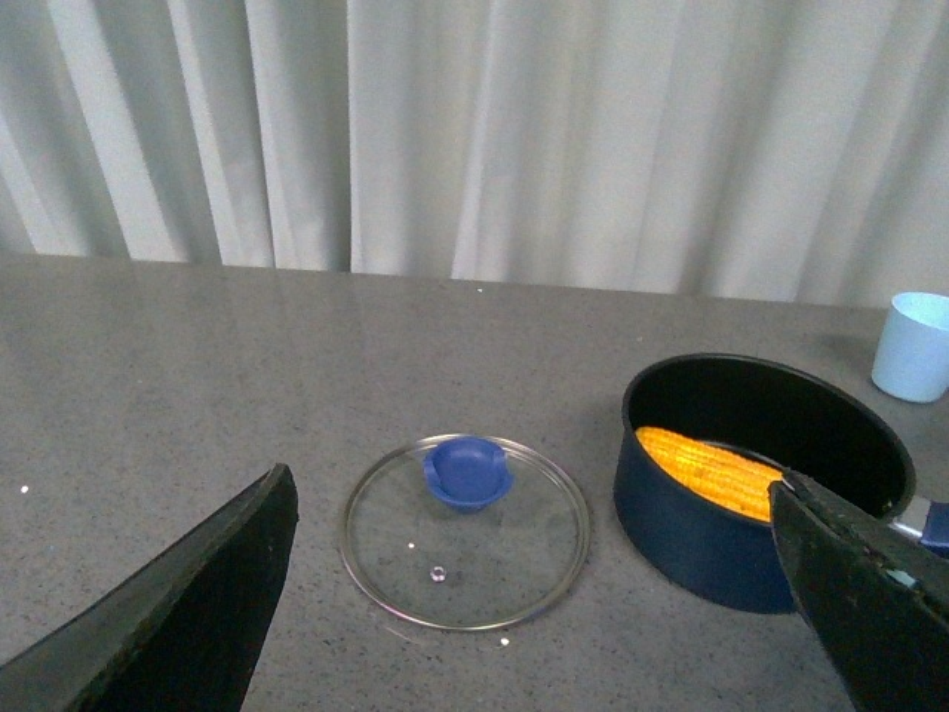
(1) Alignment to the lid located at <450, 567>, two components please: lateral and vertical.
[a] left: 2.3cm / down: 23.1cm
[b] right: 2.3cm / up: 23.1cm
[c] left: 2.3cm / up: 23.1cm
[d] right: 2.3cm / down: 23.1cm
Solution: [a]
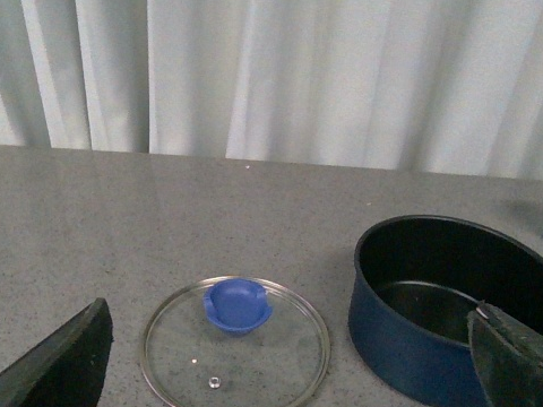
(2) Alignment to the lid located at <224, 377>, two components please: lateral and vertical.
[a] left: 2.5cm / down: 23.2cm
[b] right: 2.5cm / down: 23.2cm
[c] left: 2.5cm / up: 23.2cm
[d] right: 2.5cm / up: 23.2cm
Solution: [a]
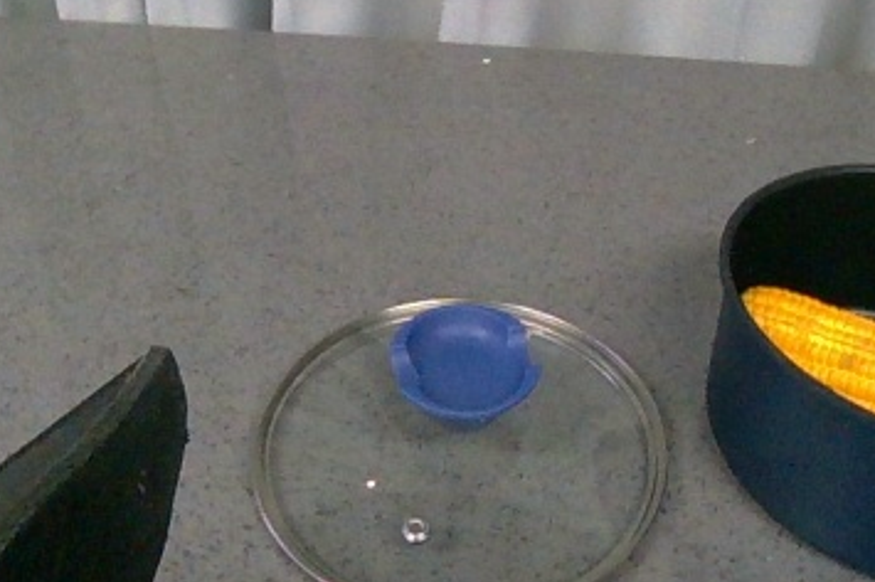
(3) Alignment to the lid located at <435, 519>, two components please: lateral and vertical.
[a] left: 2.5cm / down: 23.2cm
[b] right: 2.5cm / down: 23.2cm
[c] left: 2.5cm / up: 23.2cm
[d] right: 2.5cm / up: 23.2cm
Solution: [a]
